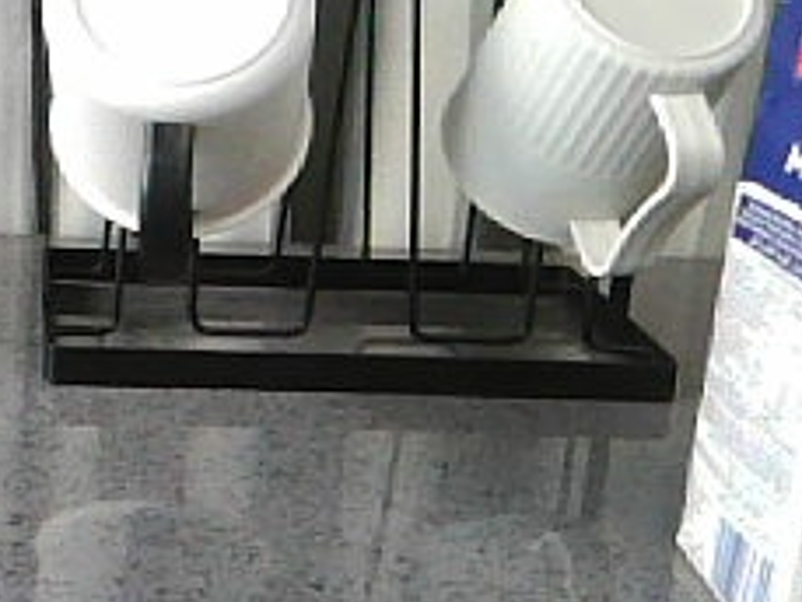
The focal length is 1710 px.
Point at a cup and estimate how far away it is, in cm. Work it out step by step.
Position in the image: (579, 124)
Edges: (497, 12), (720, 137)
Size in the image = √((720 − 497)² + (137 − 12)²) = 256 px
True size ≈ 8.5 cm
Distance from the camera = focal length × true size / size in the image = 1710 × 8.5 / 256 = 56.8 cm
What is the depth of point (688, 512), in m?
0.49
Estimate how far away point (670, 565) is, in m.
0.48
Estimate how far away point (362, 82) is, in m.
0.77
